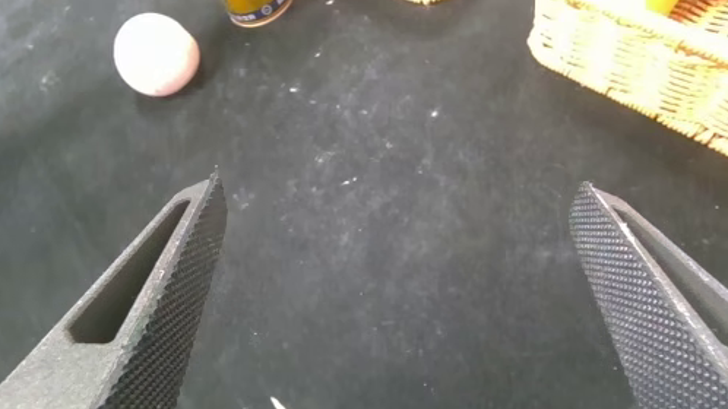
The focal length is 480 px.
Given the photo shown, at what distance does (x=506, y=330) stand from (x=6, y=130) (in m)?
0.50

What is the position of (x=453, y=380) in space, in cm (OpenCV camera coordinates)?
(4.8, 9.4, 25.1)

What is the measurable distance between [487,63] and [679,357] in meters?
0.28

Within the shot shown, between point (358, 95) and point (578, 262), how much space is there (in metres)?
0.19

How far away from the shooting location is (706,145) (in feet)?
0.87

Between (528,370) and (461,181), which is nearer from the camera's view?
(528,370)

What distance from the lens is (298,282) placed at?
30.3 centimetres

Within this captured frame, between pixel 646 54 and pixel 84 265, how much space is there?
40.1 cm

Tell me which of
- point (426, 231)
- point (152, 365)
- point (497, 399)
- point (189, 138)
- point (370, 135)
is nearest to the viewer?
point (152, 365)

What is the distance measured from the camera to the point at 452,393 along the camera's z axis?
0.25m

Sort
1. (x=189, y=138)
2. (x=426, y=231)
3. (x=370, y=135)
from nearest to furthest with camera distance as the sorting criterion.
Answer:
(x=426, y=231) → (x=370, y=135) → (x=189, y=138)

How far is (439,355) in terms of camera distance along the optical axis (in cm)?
25.9

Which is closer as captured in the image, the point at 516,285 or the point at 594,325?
the point at 594,325

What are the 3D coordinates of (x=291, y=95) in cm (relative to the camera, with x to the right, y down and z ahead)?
(-5.6, -8.5, 37.4)

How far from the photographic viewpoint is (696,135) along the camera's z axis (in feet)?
0.88

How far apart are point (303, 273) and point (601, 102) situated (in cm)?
21.6

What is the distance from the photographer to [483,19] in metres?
0.35

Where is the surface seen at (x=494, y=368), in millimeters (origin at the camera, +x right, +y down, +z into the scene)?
(69, 87, 248)

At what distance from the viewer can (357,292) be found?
0.947 feet

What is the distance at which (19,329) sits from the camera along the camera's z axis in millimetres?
354

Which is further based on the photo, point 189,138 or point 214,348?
point 189,138

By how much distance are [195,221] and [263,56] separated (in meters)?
0.31

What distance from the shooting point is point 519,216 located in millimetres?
280
